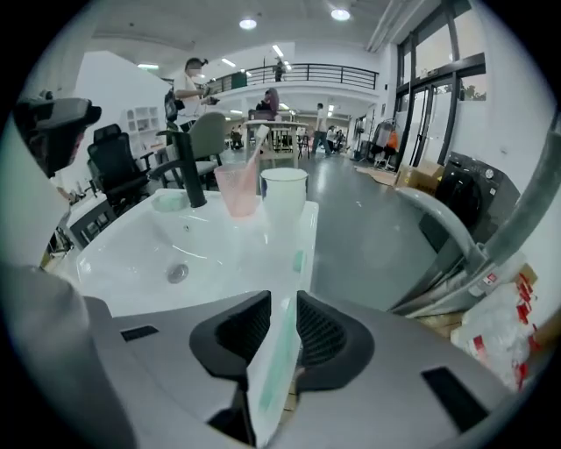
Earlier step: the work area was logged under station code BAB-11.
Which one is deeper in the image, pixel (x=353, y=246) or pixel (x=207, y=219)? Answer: pixel (x=353, y=246)
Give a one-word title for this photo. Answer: Washbasin
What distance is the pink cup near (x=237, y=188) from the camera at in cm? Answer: 24.4
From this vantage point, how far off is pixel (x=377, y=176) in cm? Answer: 247.9
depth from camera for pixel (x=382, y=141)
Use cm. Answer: 306.9
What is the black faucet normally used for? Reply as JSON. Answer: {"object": "black faucet", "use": "dispensing water"}
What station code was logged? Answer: The station code logged was BAB-11.
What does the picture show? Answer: A gripper faces a white sink with a pink cup and a white cup on its edge, in a large open room with chairs and people in the background.
